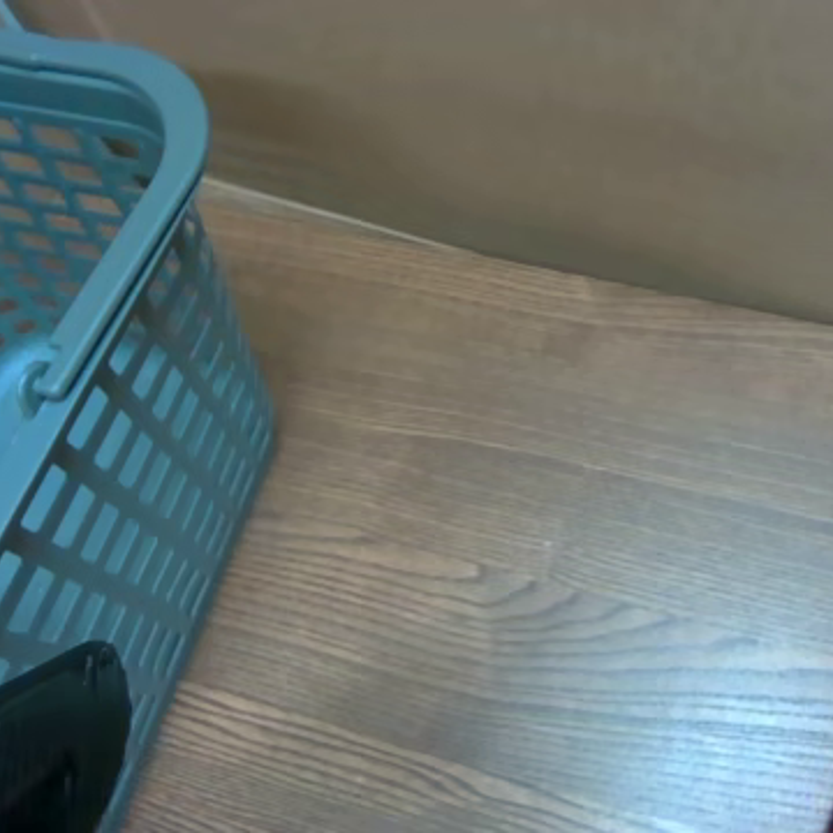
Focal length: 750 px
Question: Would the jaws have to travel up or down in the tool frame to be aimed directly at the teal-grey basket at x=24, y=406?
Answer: Down

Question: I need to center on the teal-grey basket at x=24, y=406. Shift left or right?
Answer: Left

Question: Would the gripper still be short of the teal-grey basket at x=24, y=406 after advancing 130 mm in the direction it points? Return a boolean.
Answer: True

